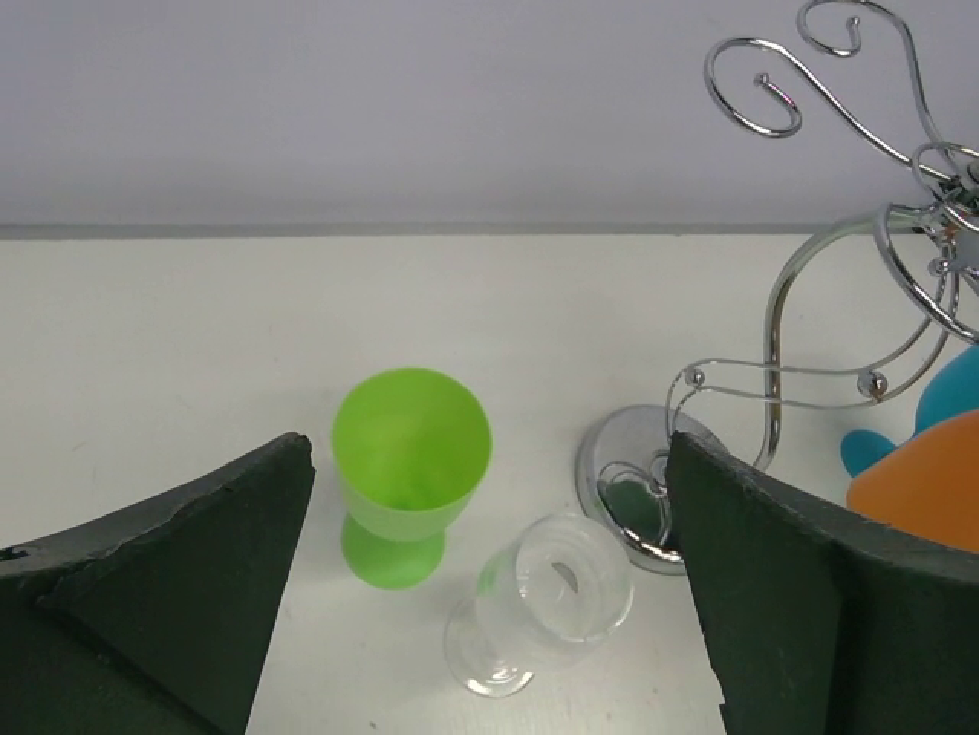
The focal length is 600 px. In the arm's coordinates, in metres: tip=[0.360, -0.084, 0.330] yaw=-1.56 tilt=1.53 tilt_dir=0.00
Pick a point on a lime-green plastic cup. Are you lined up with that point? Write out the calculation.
Lime-green plastic cup: pixel (410, 461)
Going straight down, the gripper lands at: (394, 678)
Error right in the picture ~ -0.009 m (as if seen from straight overhead; perspective puts the point's pixel right of the landing spot)
Error up in the picture ~ 0.111 m
Picture right, in the arm's axes = (cos(yaw), sin(yaw)) = (cos(-1.56), sin(-1.56)) = (0.011, -1.000)
Picture up, in the arm's axes = (-sin(yaw), cos(yaw)) = (1.000, 0.011)
Move = error right * picture right + error up * picture up = -0.009 * (0.011, -1.000) + 0.111 * (1.000, 0.011) = (0.111, 0.010) m
Goal = tip + move = (0.360, -0.084) + (0.111, 0.010) = (0.471, -0.074) m
Distance to move = sqrt(0.111**2 + 0.010**2) = 0.111 m
Lined up (within 0.02 m)? 0.111 >= 0.02, so no
